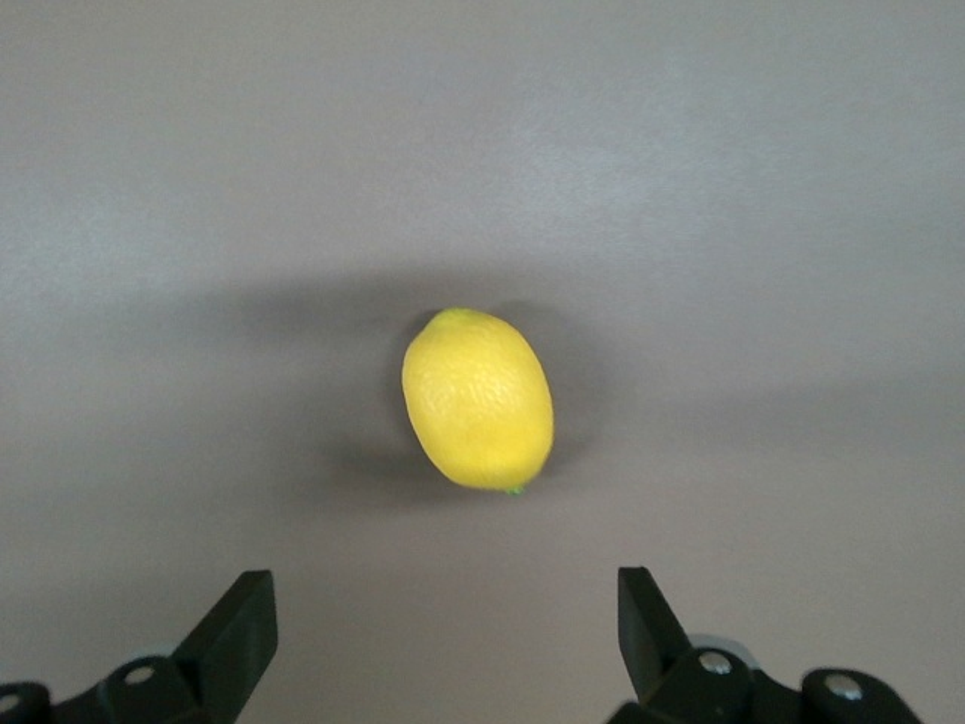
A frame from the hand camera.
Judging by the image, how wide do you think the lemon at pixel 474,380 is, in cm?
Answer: ~6.3 centimetres
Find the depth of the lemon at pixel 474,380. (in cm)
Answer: ~24.5 centimetres
